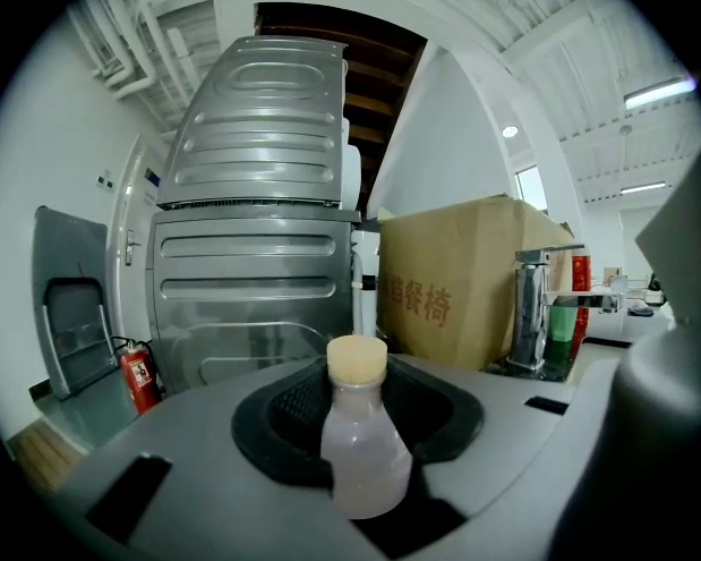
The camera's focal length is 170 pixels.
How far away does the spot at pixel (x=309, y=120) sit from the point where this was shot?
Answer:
Its depth is about 34.7 centimeters.
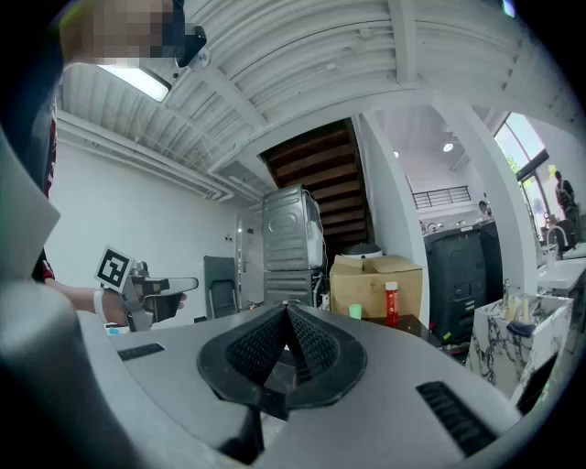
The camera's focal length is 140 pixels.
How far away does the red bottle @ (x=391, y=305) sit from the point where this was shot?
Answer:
Its depth is about 54.6 centimeters.
